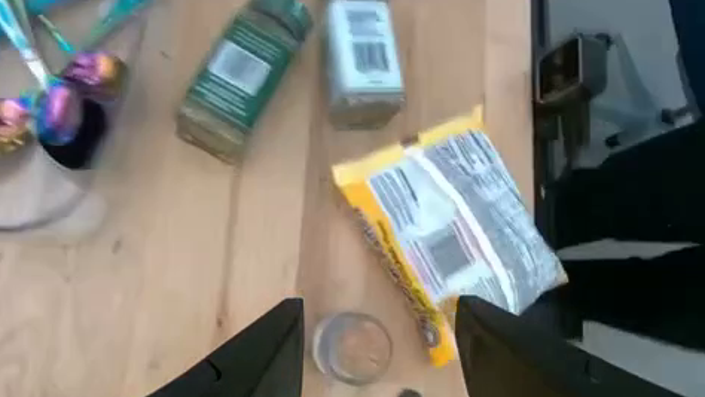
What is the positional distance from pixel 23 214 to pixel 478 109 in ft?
0.99

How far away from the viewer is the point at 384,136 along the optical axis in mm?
355

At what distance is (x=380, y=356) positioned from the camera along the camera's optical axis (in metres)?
0.26

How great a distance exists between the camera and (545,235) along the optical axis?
0.38m

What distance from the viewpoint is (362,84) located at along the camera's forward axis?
1.019 feet

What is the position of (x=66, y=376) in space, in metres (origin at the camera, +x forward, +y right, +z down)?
(0.252, -0.158, 0.098)

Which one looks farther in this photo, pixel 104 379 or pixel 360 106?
pixel 360 106

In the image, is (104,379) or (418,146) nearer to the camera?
(104,379)

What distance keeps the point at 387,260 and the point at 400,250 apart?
0.048 feet

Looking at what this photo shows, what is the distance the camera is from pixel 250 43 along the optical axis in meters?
0.29

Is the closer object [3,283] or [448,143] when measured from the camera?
[3,283]

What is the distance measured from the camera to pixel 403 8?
389 mm

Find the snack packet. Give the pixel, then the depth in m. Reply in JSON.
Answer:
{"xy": [449, 246], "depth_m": 0.305}

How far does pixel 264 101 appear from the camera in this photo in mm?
289

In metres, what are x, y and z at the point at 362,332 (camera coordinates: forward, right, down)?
(0.257, 0.005, 0.072)

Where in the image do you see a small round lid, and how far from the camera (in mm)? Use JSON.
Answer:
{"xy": [351, 345], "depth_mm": 253}

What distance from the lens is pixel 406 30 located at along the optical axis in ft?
1.26

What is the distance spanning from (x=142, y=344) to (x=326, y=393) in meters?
0.12

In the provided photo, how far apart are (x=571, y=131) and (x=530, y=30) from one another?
0.10 meters
